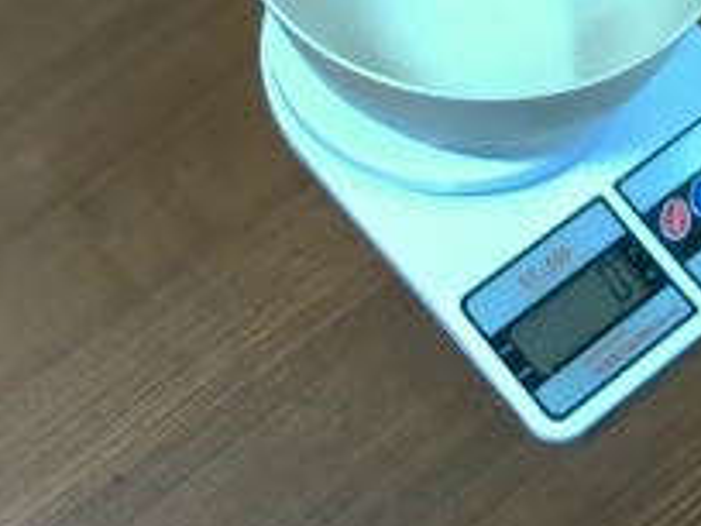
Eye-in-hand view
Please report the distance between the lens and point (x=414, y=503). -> 38.5 centimeters
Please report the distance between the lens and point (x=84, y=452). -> 40.5 centimeters
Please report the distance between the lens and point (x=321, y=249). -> 42.6 centimeters
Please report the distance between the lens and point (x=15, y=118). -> 46.3 centimeters
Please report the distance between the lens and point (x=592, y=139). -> 40.0 centimeters
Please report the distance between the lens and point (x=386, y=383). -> 40.3 centimeters
